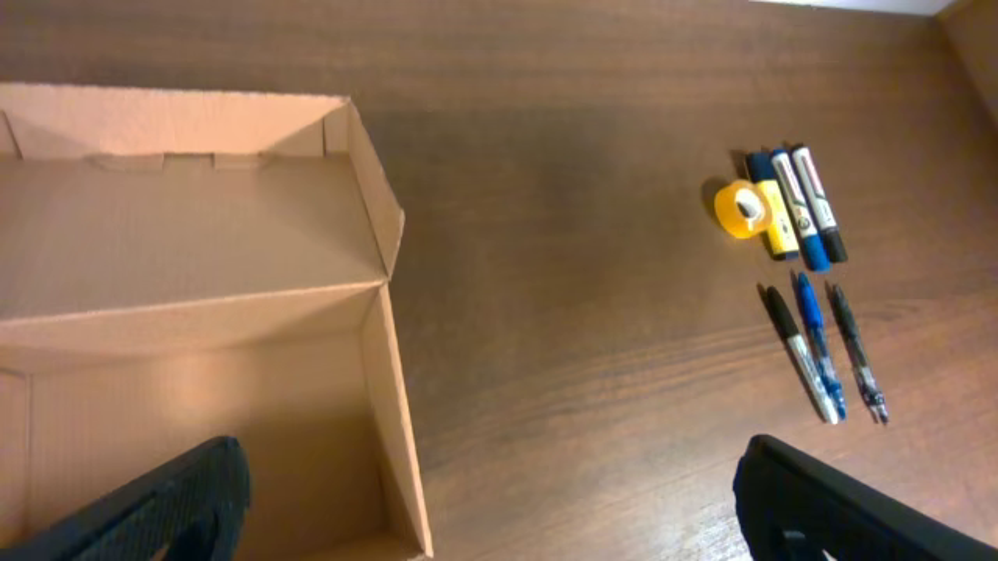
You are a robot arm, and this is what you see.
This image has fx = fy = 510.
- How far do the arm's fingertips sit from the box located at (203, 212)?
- 0.251 m
